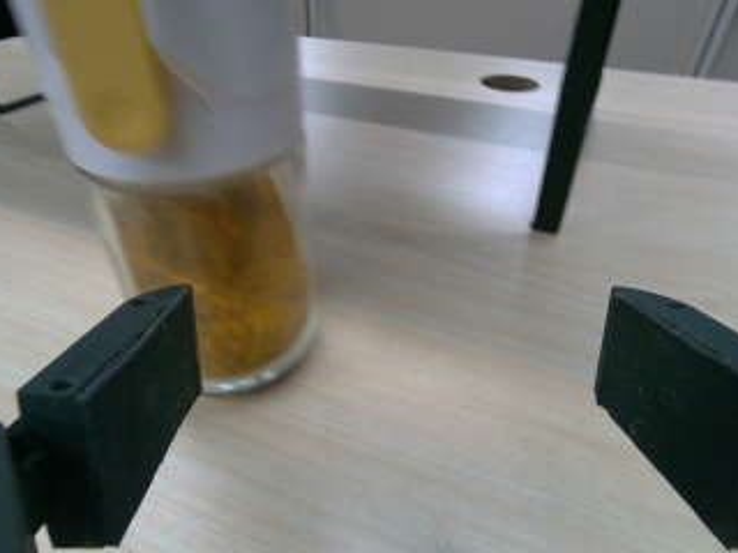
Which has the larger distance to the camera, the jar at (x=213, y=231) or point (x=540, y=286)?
Point (x=540, y=286).
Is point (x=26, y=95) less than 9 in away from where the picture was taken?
No.
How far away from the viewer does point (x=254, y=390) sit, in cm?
15.7 cm.
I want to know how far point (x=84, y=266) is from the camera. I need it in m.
0.206 m.
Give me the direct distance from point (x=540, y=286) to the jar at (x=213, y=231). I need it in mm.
135 mm.
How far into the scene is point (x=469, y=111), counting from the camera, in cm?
34.5 cm.
